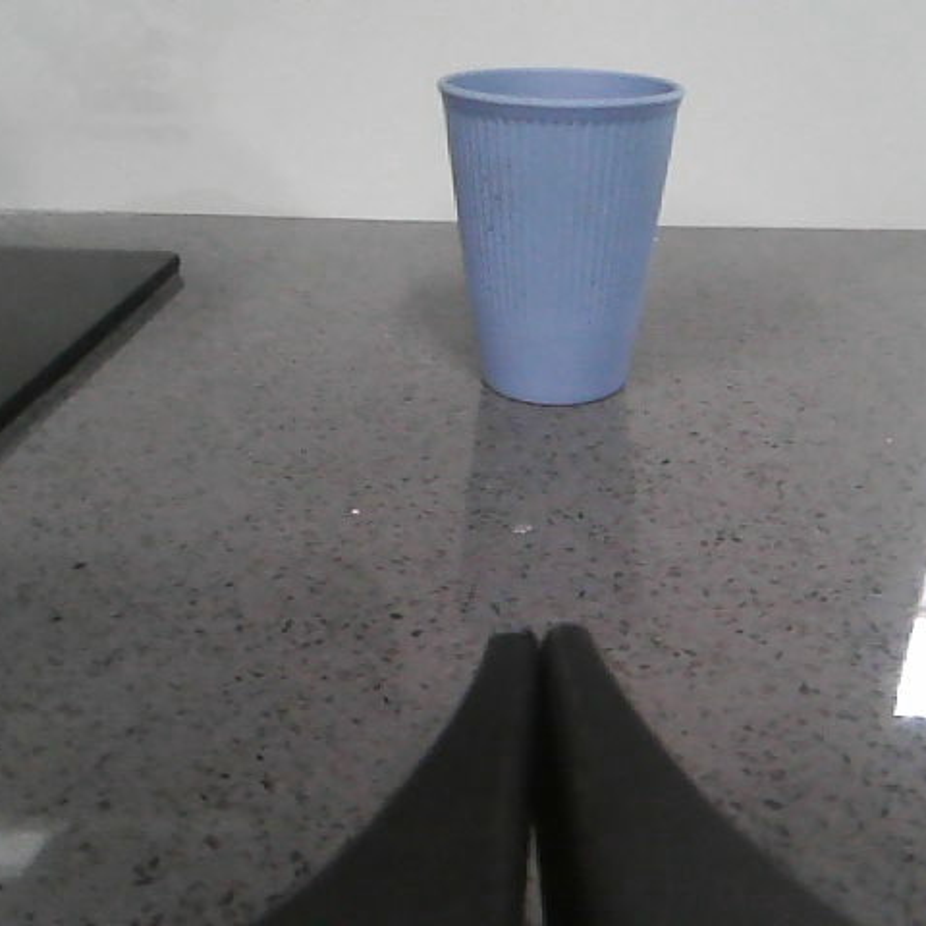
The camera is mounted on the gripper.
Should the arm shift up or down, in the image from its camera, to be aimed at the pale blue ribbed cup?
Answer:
up
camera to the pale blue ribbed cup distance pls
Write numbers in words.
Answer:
twelve inches
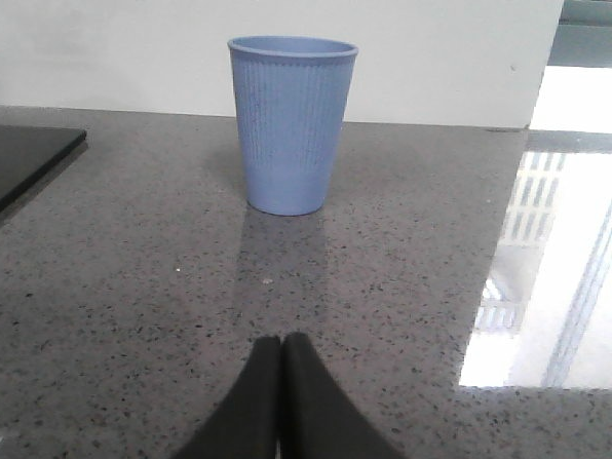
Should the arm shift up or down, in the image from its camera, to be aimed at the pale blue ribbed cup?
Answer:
up
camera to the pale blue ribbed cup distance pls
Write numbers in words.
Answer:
twelve inches
